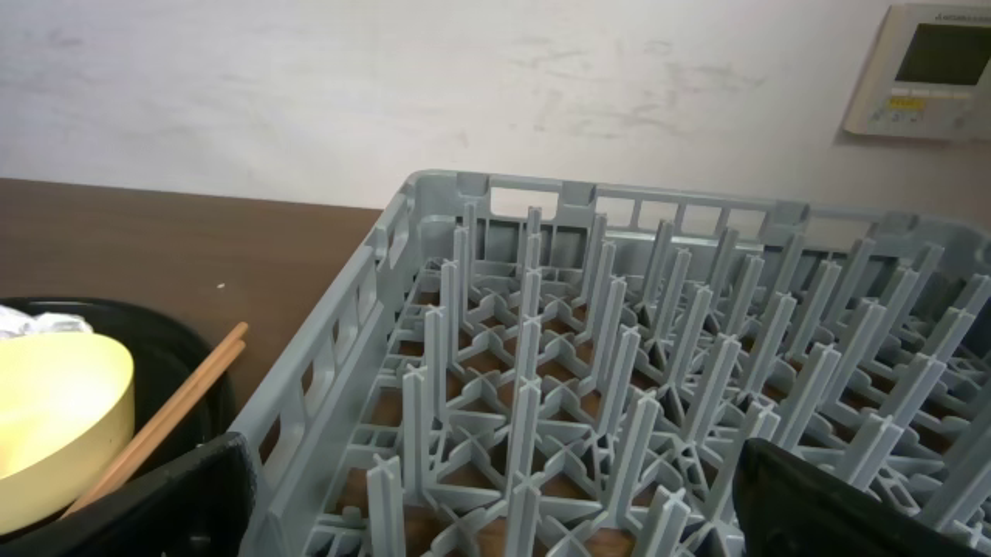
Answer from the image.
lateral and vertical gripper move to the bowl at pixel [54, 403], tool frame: Left: 26.6 cm, then down: 12.4 cm
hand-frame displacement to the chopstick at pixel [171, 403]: Left: 19.0 cm, then down: 11.9 cm, then forward: 16.3 cm
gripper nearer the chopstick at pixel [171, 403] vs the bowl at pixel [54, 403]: The chopstick
